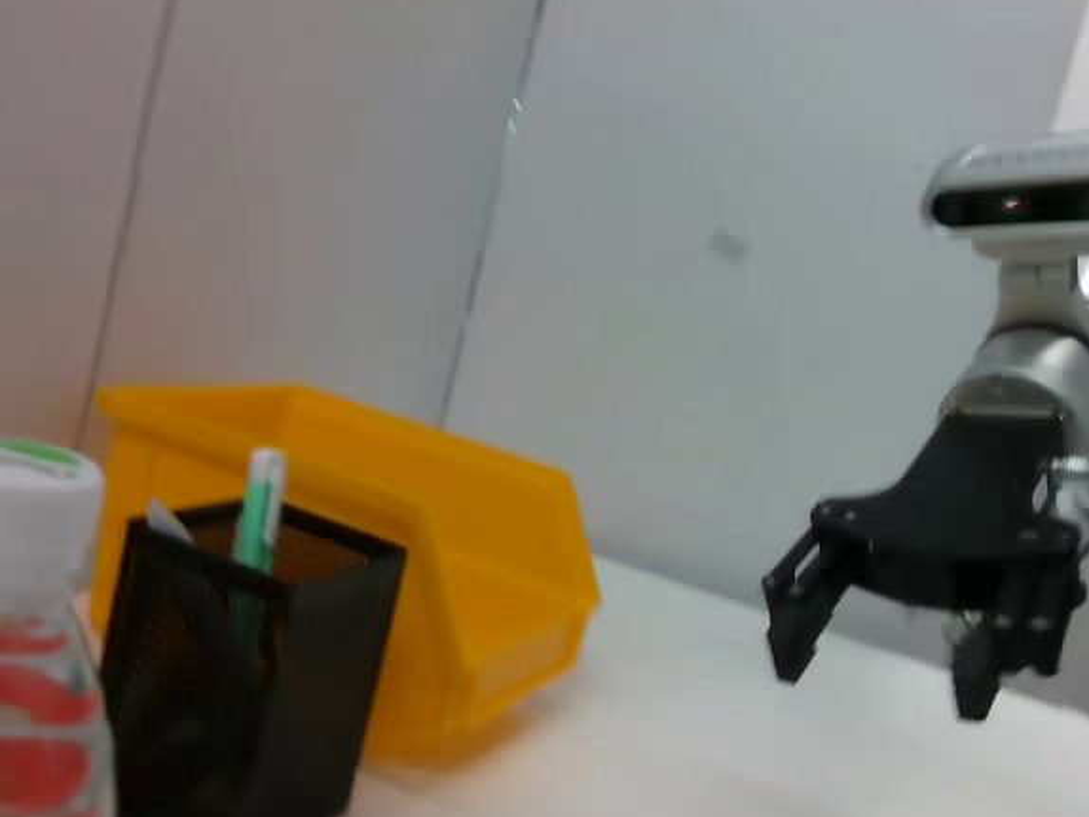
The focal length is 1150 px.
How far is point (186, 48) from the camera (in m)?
0.56
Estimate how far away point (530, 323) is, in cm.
92.2
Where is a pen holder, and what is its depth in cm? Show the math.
Location: (238, 689)
Edge pixels: (105, 642), (374, 696)
Apparent size = √((374 - 105)² + (696 - 642)²) = 274 px
Real size ≈ 9.6 cm
Distance = focal length × real size / apparent size = 1150 × 9.6 / 274 = 40.3 cm
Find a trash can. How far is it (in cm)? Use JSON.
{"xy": [437, 577], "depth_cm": 46.2}
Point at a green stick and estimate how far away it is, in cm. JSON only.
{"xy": [258, 520], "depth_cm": 44.3}
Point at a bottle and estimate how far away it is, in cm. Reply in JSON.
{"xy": [48, 673], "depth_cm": 21.0}
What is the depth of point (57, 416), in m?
0.55
